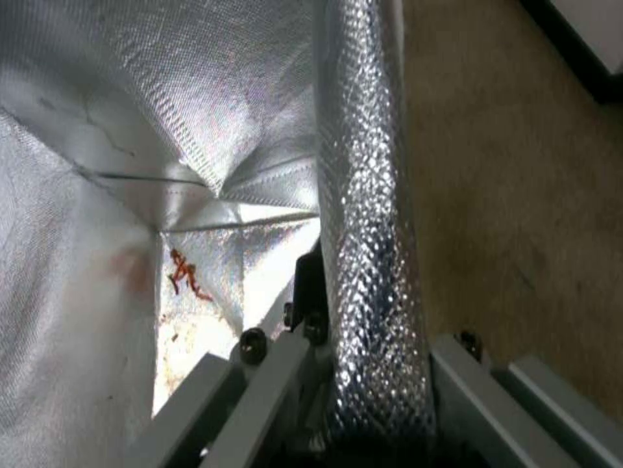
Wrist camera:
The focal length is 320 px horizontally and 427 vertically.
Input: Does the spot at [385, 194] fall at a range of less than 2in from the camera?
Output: No
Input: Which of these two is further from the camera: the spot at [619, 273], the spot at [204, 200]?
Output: The spot at [619, 273]
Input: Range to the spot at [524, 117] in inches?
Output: 29.6in
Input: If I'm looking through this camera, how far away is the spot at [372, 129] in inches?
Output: 3.4in
